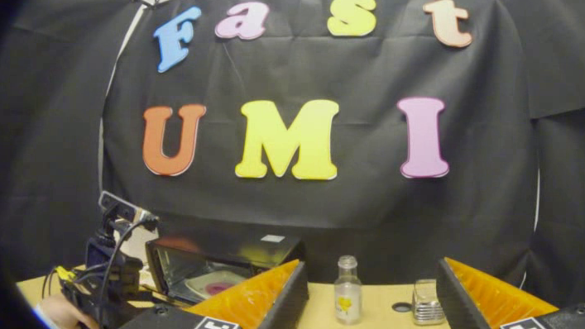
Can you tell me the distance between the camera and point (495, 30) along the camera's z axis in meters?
0.743

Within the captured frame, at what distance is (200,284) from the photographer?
60.5 centimetres

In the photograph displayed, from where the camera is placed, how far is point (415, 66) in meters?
0.823

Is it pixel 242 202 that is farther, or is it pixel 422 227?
pixel 242 202

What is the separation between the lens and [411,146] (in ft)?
2.650

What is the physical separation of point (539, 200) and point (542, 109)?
390 mm

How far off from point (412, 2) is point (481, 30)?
0.327m

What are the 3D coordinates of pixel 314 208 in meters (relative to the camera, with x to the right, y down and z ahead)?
(0.070, 0.165, 0.867)

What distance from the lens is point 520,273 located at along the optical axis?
65.6 cm

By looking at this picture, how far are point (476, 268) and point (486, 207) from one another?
26.6cm

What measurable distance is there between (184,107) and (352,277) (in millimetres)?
874

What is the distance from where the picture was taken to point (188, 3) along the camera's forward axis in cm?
101.9

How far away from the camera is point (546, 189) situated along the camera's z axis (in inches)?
23.44

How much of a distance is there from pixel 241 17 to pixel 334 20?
1.319 ft

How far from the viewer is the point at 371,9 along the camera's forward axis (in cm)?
88.5

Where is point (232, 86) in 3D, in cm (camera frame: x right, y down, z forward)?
(-24.3, -32.5, 95.4)

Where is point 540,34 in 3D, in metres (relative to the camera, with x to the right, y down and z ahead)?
(0.880, -0.587, 0.547)

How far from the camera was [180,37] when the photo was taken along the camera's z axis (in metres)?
0.991

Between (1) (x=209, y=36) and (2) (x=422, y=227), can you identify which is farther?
(1) (x=209, y=36)

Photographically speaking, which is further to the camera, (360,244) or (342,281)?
(360,244)

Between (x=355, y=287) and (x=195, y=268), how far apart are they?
44.7cm
